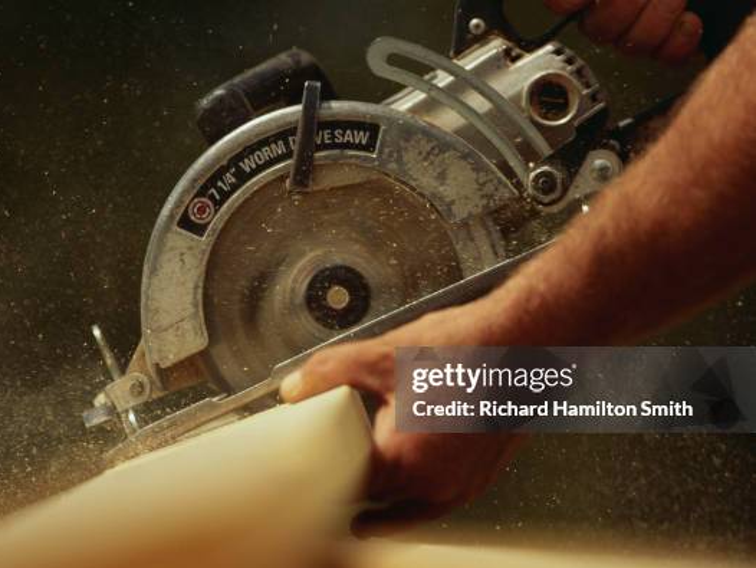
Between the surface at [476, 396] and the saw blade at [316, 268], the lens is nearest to the surface at [476, 396].
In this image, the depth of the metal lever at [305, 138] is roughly 83.7 centimeters.
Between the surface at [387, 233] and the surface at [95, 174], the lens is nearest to the surface at [387, 233].
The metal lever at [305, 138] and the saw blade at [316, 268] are 7.2 centimeters apart.
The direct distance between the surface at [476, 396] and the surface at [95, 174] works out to 42.2 centimeters.
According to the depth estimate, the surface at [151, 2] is 102.7 centimeters from the camera.
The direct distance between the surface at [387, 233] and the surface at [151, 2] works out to 27.9 centimeters.
